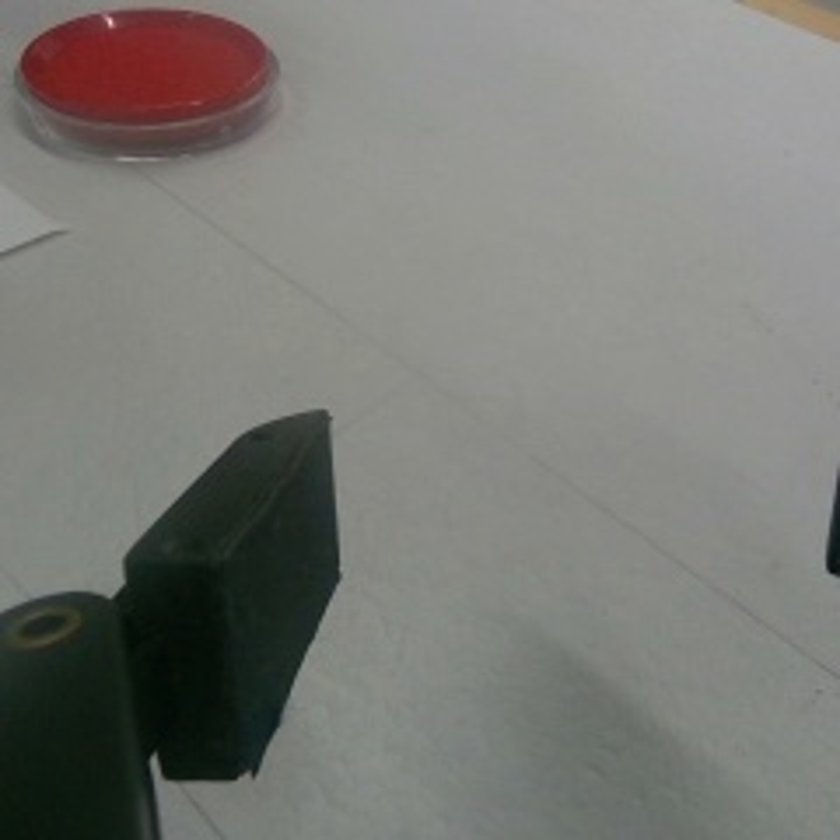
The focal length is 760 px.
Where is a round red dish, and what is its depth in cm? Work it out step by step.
Position in the image: (145, 78)
Endpoints: (23, 92), (277, 71)
Apparent size = sqrt((277 - 23)^2 + (92 - 71)^2) = 255 px
True size ≈ 7.5 cm
Distance = focal length * true size / apparent size = 760 * 7.5 / 255 = 22.4 cm
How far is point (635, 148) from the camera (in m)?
0.27
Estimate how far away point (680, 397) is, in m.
0.19
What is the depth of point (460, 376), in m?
0.18
